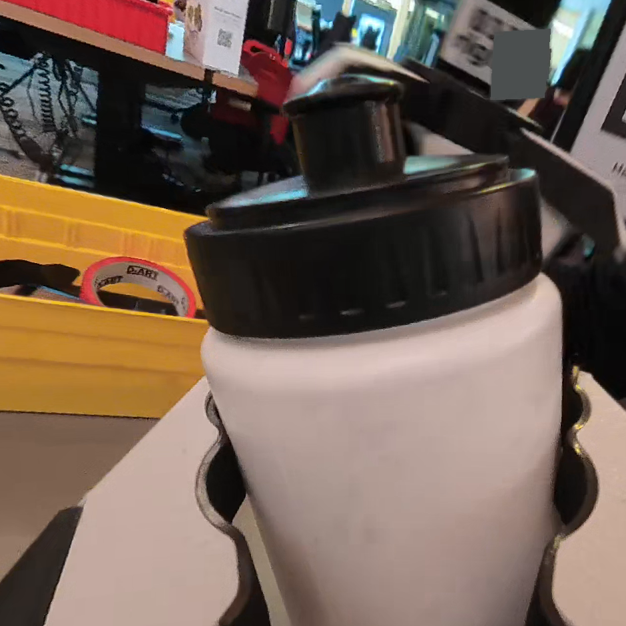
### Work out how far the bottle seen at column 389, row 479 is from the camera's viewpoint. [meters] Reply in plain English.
The bottle seen at column 389, row 479 appears at a camera distance of 0.086m.

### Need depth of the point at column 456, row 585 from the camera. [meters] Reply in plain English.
The range from the camera to the point at column 456, row 585 is 0.091m.

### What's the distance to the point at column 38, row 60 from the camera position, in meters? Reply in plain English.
The camera is separated from the point at column 38, row 60 by 3.316m.

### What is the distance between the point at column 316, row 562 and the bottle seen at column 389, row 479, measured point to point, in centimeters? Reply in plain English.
In the real scene, the point at column 316, row 562 and the bottle seen at column 389, row 479 are separated by 2.6cm, point to point.

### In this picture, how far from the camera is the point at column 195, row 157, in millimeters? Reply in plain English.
The point at column 195, row 157 is at a depth of 3981mm.

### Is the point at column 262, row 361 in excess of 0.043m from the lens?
Yes.

